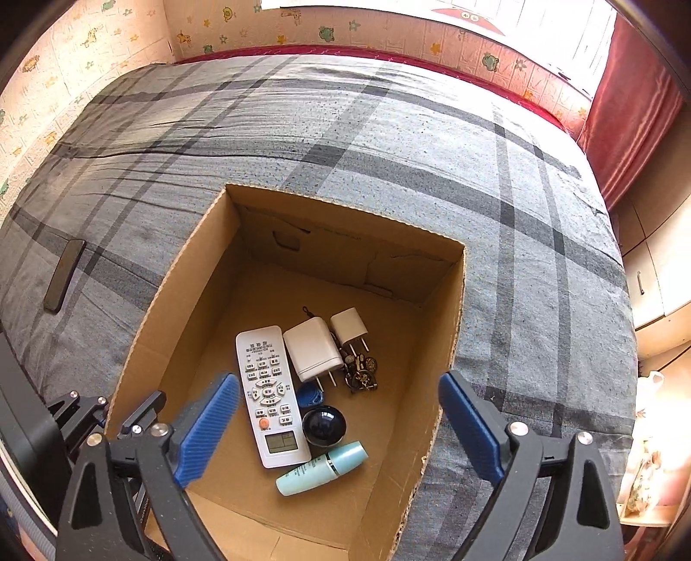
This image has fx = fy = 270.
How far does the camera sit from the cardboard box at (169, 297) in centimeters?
17.3
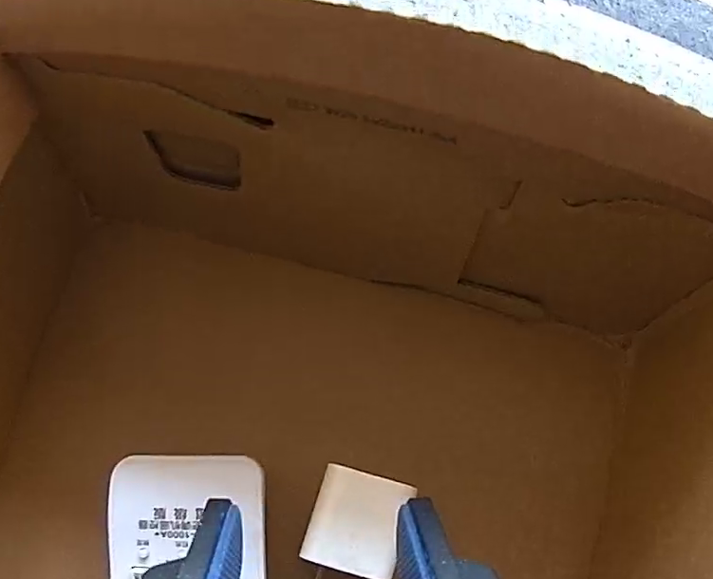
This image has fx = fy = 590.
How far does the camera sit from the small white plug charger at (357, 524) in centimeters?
14.9
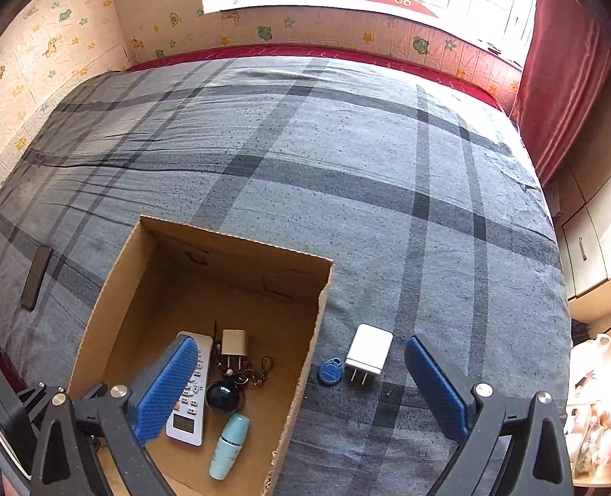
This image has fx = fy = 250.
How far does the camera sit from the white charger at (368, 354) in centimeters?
25.0
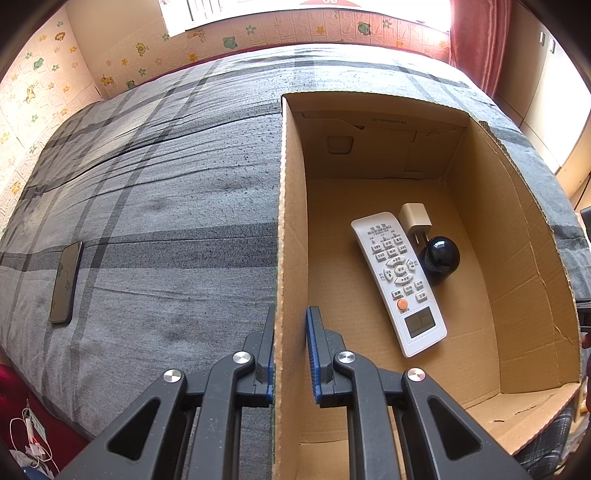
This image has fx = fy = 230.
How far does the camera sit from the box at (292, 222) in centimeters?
11.7
